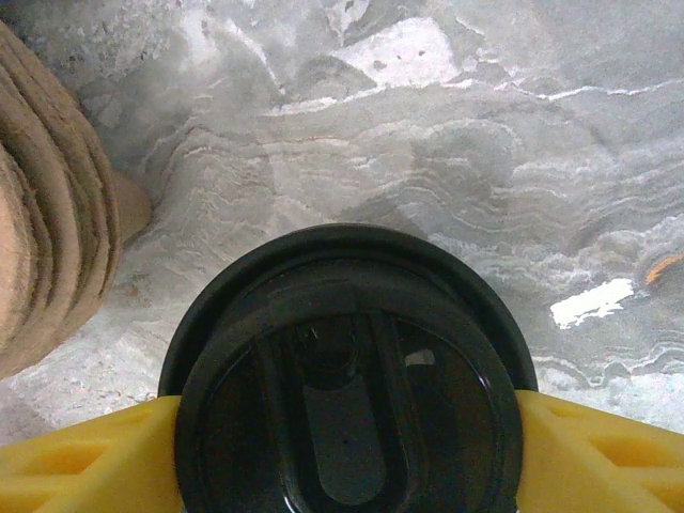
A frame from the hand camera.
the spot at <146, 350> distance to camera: 17 cm.
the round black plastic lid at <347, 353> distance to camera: 8 cm.
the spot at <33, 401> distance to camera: 20 cm.
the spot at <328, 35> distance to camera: 13 cm.
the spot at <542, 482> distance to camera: 8 cm.
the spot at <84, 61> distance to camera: 15 cm.
